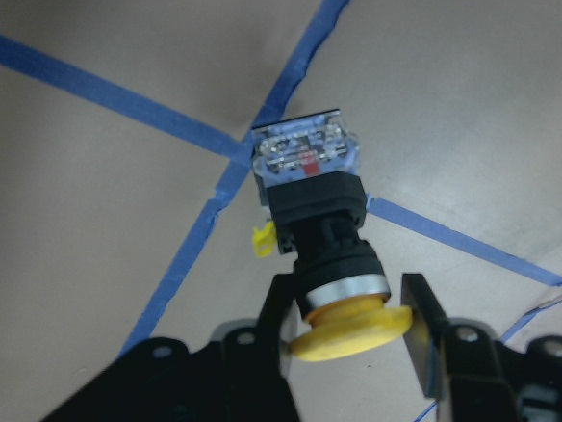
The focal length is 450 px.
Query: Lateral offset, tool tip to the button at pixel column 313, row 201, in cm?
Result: left: 1.2 cm
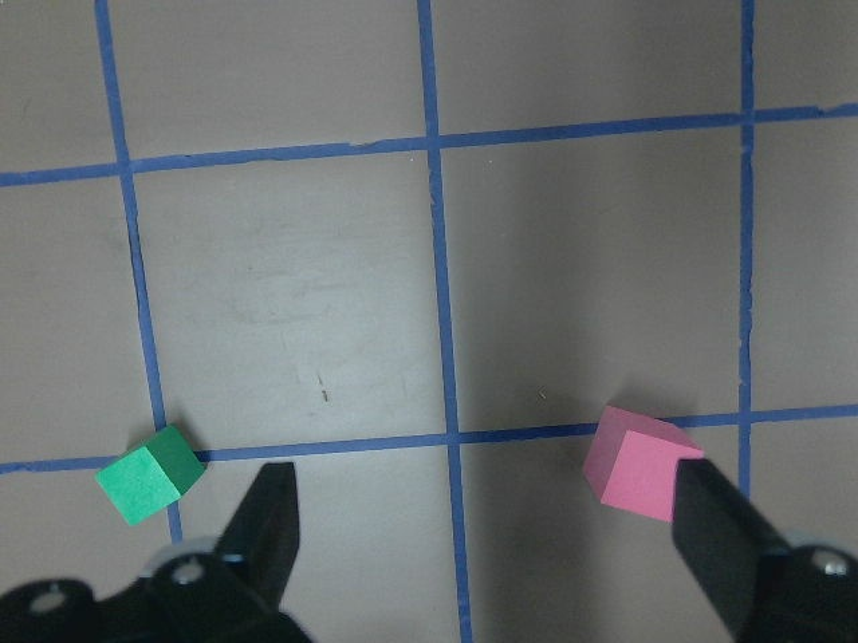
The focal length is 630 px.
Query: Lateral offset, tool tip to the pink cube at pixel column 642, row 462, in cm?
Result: right: 12.8 cm
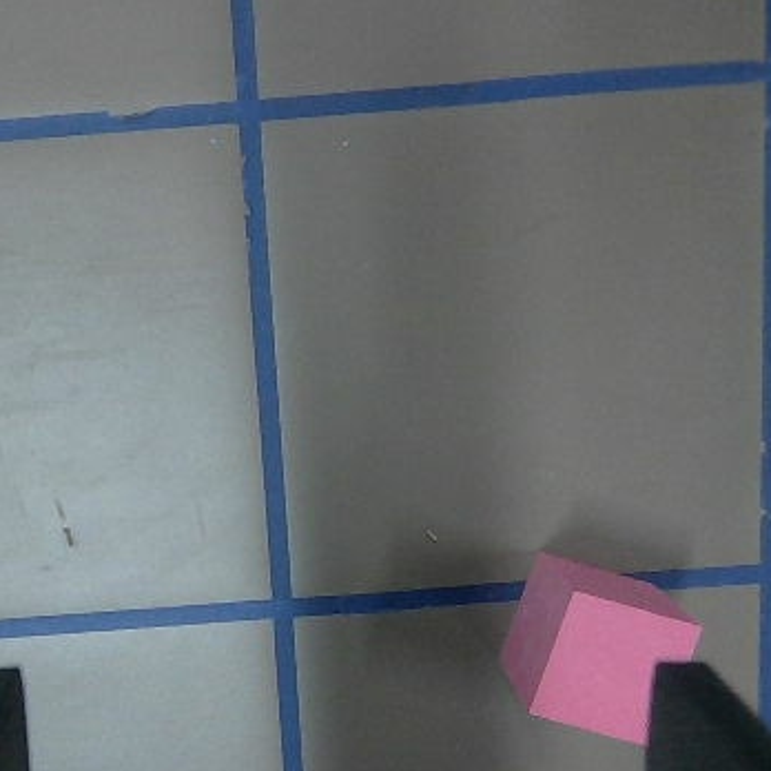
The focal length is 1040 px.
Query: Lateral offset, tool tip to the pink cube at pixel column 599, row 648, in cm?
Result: right: 12.8 cm
